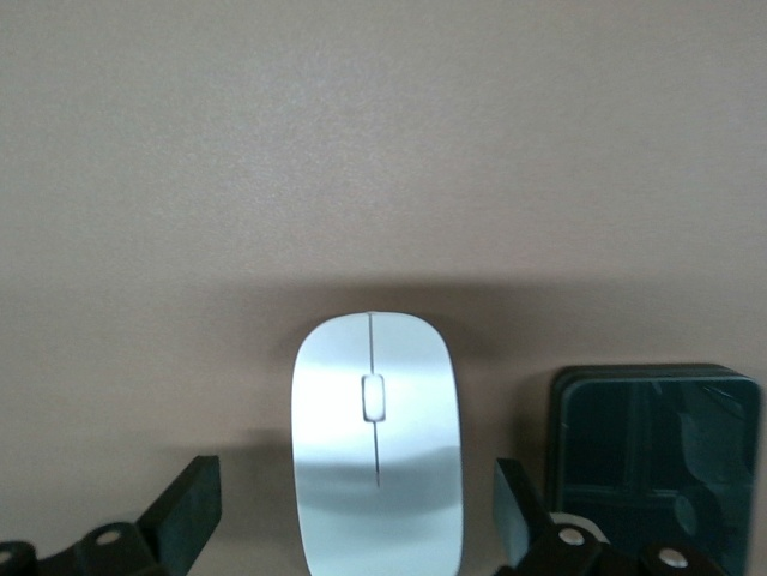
The lateral shift required before the jaws line up with the mouse at <376, 444> is 0.3 in to the right.
From the hand camera's perspective, the mouse at <376, 444> is offset from the gripper centerline by 0.5 in up.
